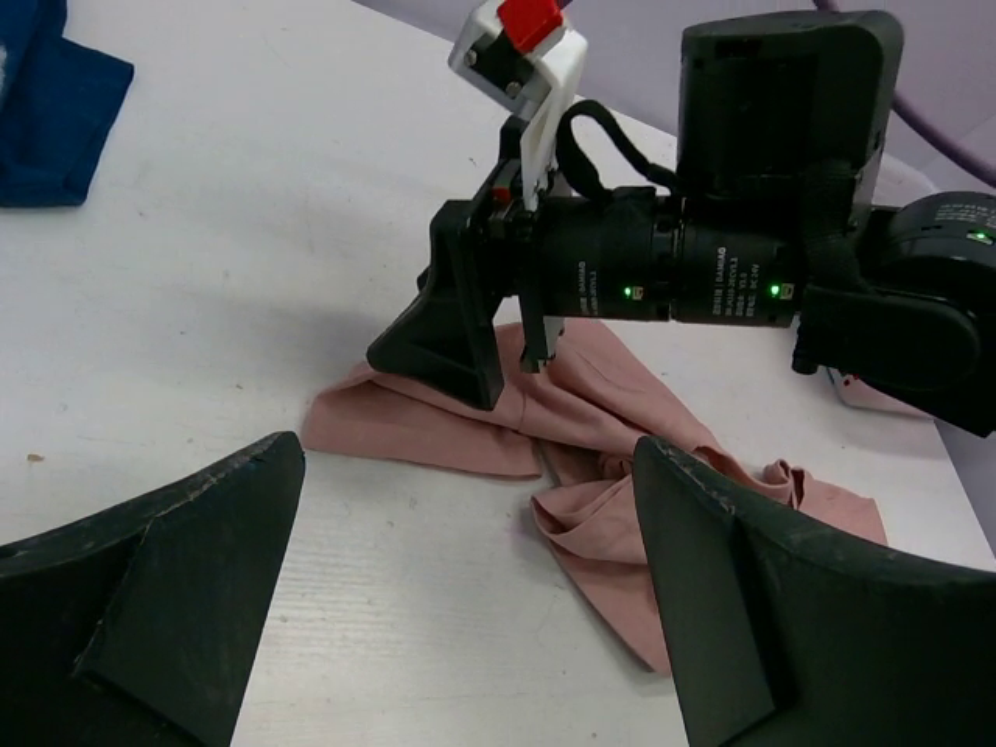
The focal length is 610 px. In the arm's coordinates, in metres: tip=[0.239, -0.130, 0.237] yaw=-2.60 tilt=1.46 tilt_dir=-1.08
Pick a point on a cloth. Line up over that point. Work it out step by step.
Cloth: at (585, 411)
Where the gripper would land: (280, 615)
Error right in the image ≈ 0.166 m
Error up in the image ≈ 0.138 m
Image right, in the arm's axes = (cos(yaw), sin(yaw)) = (cos(-2.60), sin(-2.60)) = (-0.857, -0.516)
Image up, in the arm's axes = (-sin(yaw), cos(yaw)) = (0.516, -0.857)
Move = error right × image right + error up × image up = 0.166 × (-0.857, -0.516) + 0.138 × (0.516, -0.857) = (-0.071, -0.204) m
New position = tip + move = (0.239, -0.130) + (-0.071, -0.204) = (0.168, -0.334) m
Distance to move = √((-0.071)² + (-0.204)²) = 0.216 m
Lined up before moving (within 0.02 m)? 0.216 ≥ 0.02, so no
